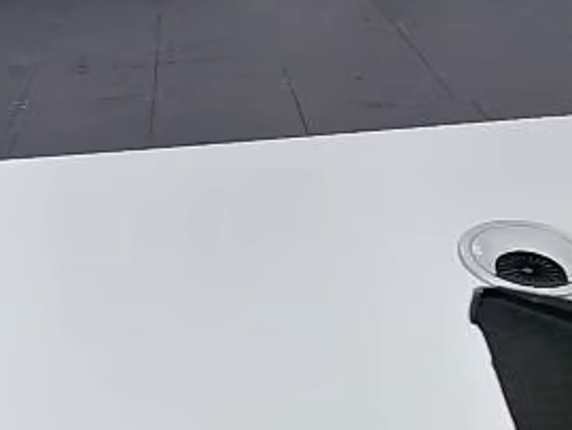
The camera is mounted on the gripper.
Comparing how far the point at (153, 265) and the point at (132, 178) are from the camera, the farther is the point at (132, 178).
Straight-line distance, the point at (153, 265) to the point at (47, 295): 2.4 in.
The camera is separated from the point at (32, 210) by 16.0 in.
